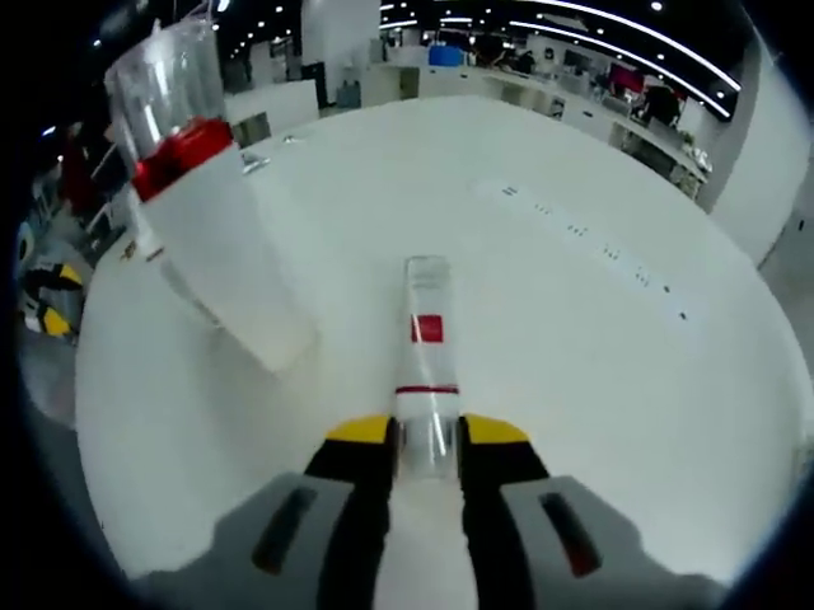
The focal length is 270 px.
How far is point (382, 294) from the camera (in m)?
0.174
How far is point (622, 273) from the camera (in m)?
0.199
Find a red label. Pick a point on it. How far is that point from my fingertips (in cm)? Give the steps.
Where the fingertips would meet: at (447, 407), depth ≈ 12.8 cm
Red label: at (425, 327), depth ≈ 13.7 cm
Forward = object depth − fingertip depth = 13.7 − 12.8 = 0.9 cm
Right of the fingertips ≈ -1.1 cm
Down from the fingertips ≈ -4.0 cm
Distance = √(forward² + right² + down²) = √(0.9² + (-1.1)² + (-4.0)²) = 4.2 cm
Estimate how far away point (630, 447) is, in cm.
10.9
